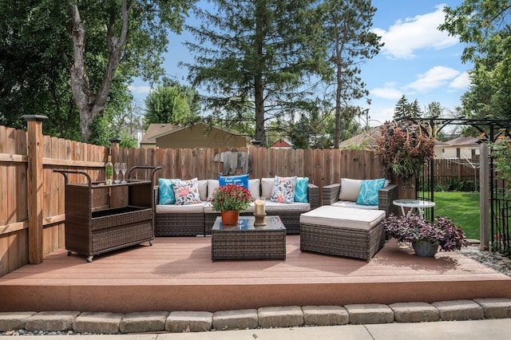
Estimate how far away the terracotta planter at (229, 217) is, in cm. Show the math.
Opposite edges: (221, 216), (238, 216)
Real size ≈ 20.8 cm
Size in the image = 238 - 221 = 17 px
Focal length ≈ 330 px
Distance = focal length * real size / size in the image = 330 * 20.8 / 17 = 403.8 cm
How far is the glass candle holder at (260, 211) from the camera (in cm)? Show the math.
Opposite edges: (260, 199), (259, 226)
Real size ≈ 31.7 cm
Size in the image = sqrt((260 - 259)^2 + (226 - 199)^2) = 27 px
Distance = focal length * real size / size in the image = 330 * 31.7 / 27 = 387.4 cm
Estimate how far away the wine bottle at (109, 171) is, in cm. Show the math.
Opposite edges: (109, 154), (109, 184)
Real size ≈ 38.0 cm
Size in the image = 184 - 154 = 30 px
Distance = focal length * real size / size in the image = 330 * 38.0 / 30 = 418.0 cm
